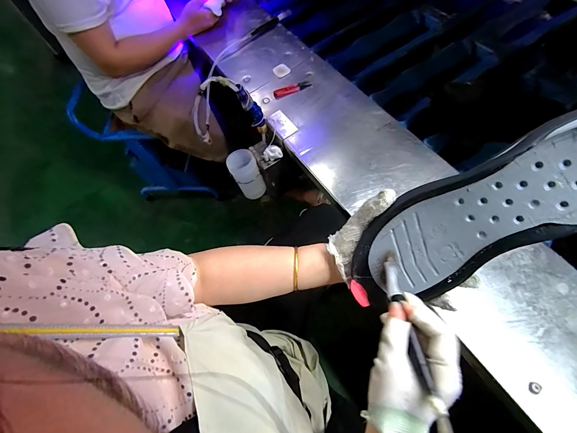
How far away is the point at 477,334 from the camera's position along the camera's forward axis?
1.561ft

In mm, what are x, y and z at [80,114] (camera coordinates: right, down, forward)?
(-1052, -519, 1529)

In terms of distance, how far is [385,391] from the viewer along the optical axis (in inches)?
10.57

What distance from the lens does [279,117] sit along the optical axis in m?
0.74

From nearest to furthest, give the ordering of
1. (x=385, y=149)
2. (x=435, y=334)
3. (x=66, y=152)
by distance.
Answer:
(x=435, y=334) → (x=385, y=149) → (x=66, y=152)

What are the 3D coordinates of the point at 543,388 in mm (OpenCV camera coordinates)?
(375, 254, 437)

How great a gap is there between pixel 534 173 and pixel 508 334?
0.32m

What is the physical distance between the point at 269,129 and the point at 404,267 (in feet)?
1.66

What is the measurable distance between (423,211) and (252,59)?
736mm

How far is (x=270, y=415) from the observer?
0.864 feet

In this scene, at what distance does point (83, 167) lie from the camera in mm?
1577

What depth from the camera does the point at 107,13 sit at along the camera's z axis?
0.82 m

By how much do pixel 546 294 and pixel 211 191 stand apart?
1.27 metres

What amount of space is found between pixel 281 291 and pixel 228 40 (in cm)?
80.3

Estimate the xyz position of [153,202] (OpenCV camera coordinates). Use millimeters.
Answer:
(-676, -70, 1513)

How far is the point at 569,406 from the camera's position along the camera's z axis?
0.42 m

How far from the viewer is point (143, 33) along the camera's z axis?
0.91 meters

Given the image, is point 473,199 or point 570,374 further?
point 570,374

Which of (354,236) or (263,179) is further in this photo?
(263,179)

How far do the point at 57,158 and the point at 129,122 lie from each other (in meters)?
0.77

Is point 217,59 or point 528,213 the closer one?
point 528,213

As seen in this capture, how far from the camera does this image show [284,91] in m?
0.78

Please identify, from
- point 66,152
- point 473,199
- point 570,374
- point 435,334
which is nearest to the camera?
point 435,334
